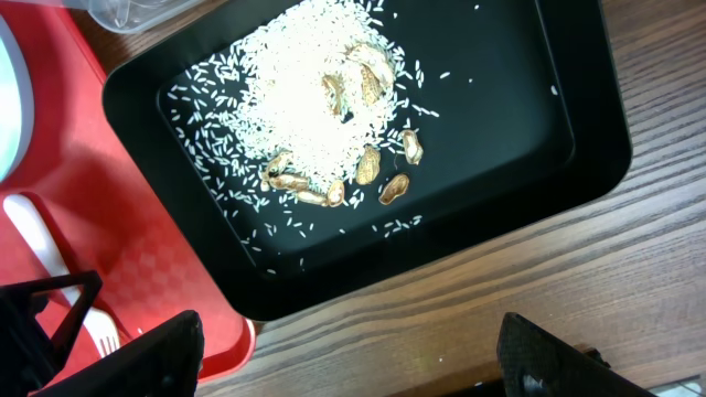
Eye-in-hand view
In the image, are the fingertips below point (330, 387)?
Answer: no
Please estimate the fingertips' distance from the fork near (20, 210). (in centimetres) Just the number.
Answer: 30.2
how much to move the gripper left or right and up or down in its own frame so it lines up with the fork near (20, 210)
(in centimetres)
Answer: left: 24.8 and down: 4.8
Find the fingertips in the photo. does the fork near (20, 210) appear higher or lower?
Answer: higher
